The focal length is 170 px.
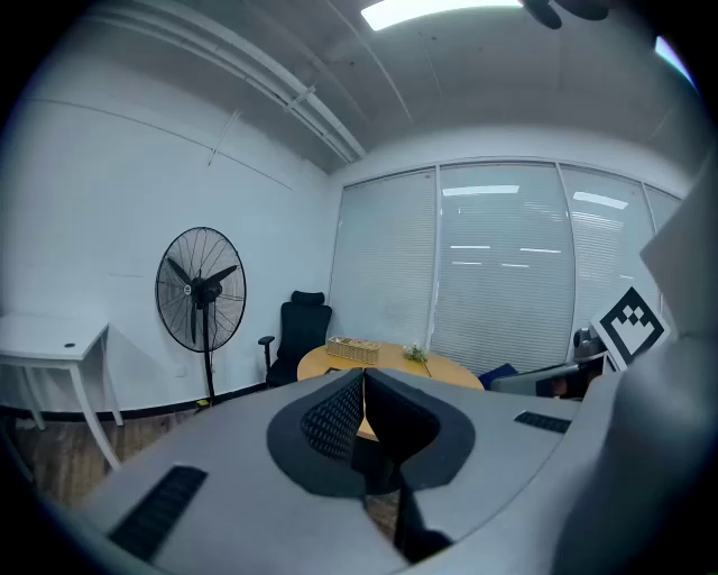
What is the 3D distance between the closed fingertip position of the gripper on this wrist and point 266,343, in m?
1.239

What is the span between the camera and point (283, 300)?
157.9 centimetres

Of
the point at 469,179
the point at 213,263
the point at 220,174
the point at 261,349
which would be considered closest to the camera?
the point at 213,263

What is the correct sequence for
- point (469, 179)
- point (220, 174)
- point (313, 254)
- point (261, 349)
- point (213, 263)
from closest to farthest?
1. point (213, 263)
2. point (220, 174)
3. point (469, 179)
4. point (261, 349)
5. point (313, 254)

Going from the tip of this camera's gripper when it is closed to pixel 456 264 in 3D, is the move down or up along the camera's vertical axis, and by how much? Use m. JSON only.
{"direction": "up", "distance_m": 0.222}

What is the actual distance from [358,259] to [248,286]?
1.024 meters

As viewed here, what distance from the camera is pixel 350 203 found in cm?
173.5

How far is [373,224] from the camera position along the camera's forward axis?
5.158 ft

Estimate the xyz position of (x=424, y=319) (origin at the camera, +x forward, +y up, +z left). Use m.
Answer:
(1.264, -0.255, -0.501)

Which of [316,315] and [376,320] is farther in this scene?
[316,315]

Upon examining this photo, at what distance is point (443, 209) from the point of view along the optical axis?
48.57 inches

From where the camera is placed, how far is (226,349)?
113.4cm

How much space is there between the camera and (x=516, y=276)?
930 millimetres

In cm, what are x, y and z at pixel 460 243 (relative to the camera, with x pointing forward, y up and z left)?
(115.5, 33.3, -75.9)

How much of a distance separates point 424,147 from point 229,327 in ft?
7.173

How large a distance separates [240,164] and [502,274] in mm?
2216

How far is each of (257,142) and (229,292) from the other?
4.586 ft

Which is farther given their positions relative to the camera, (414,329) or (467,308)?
(414,329)

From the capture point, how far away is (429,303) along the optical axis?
1.258 meters

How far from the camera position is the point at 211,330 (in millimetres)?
853

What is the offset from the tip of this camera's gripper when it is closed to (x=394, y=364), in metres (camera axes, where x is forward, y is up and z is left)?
(0.815, -0.399, -0.188)

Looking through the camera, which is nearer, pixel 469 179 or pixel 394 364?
pixel 394 364

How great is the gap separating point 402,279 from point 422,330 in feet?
1.479

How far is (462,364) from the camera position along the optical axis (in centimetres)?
107.0

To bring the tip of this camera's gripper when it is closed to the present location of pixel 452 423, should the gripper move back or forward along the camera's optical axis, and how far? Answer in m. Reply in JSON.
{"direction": "back", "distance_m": 0.063}

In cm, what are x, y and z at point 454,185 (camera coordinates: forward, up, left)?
(118.8, 85.0, -79.1)

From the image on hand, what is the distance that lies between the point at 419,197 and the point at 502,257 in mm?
849
